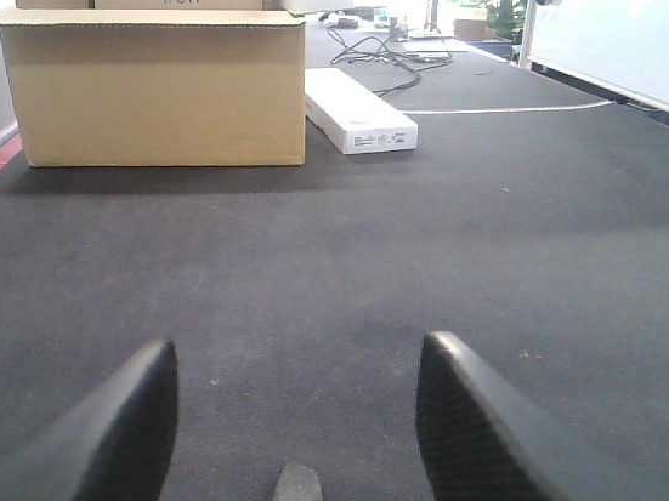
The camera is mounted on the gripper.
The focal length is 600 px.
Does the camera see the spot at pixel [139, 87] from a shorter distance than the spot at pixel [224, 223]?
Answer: No
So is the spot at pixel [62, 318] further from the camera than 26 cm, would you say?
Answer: Yes
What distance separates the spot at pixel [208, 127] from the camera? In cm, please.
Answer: It's roughly 93.8 cm from the lens.
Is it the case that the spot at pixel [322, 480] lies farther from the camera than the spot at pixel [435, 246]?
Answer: No
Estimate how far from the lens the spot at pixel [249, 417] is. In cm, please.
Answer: The depth is 46.4 cm.
